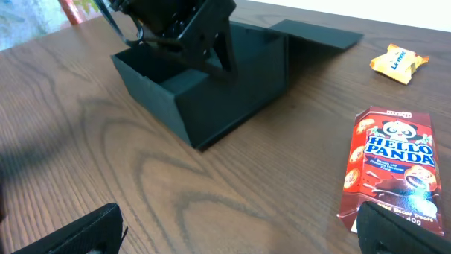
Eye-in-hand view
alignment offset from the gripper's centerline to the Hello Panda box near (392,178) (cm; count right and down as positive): 13.5, 5.0
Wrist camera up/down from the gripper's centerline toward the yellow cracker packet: up
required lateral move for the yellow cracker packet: right
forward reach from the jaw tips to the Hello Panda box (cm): 10.1
